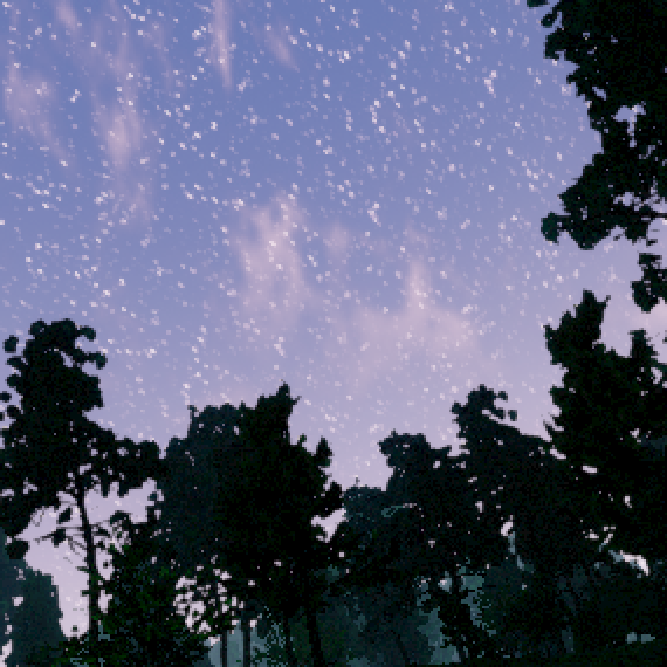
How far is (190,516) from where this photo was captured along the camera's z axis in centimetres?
7889

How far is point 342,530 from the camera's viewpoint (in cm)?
3349

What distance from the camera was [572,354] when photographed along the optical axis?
33340 millimetres

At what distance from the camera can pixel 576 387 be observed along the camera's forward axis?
3311cm

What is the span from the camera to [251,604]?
246 feet

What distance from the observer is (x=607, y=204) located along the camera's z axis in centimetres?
6309

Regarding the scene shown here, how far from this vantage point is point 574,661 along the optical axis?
26630 millimetres
